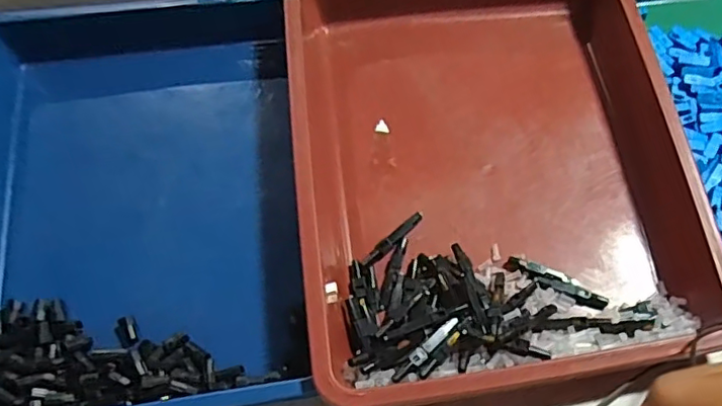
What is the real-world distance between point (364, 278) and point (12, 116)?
287mm

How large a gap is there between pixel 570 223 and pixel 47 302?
363 millimetres

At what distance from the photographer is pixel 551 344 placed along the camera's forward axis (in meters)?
0.37

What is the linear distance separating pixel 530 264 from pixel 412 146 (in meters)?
0.13

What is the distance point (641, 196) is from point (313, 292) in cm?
24.8

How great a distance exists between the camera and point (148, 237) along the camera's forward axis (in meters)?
0.47

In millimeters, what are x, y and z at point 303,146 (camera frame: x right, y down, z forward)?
(-34, -36, 421)

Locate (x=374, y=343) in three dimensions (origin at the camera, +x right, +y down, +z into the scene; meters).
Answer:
(0.010, 0.090, 0.376)

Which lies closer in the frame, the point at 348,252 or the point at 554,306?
the point at 554,306

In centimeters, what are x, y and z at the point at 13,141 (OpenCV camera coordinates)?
(-24.2, -4.0, 49.4)

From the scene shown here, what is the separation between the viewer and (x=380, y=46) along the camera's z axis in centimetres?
51.0

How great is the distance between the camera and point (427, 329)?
38.0 cm

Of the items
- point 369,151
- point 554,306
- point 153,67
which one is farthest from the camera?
point 153,67

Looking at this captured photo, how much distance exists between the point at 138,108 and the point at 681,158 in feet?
1.32

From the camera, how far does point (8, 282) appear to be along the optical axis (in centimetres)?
44.3

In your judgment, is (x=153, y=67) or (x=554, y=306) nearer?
(x=554, y=306)

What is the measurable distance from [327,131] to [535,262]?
0.617ft

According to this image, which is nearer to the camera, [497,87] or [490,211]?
[490,211]

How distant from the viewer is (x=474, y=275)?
1.330ft

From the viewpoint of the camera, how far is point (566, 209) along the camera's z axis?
429 millimetres

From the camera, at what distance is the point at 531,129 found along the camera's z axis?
465mm

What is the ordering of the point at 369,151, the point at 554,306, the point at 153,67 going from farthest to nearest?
the point at 153,67
the point at 369,151
the point at 554,306

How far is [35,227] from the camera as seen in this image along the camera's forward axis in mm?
463
